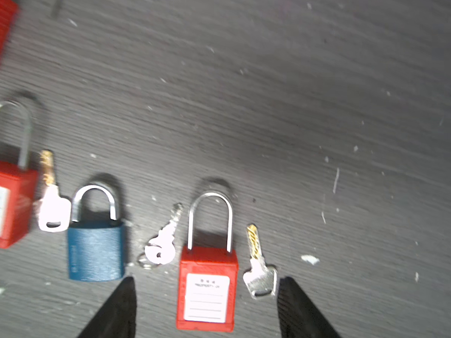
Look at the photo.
1. In the camera view, does sliding the blue padlock located at (96, 263) away from the small silver key located at (260, 278) mean moving it left or right?
left
2. If this photo is mirrored horizontally, which side of the blue padlock located at (96, 263) will the small silver key located at (260, 278) be on, right or left?
left
